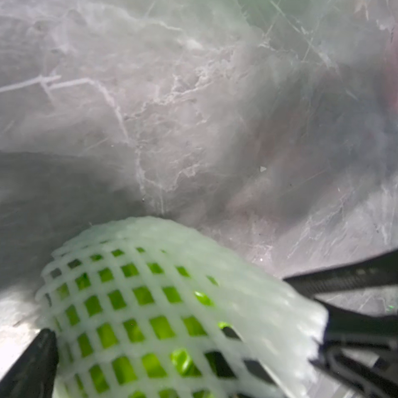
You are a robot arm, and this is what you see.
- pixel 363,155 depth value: 28.6 cm
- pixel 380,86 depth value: 29.3 cm
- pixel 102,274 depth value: 9.4 cm
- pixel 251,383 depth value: 6.8 cm
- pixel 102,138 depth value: 12.6 cm
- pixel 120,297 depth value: 8.6 cm
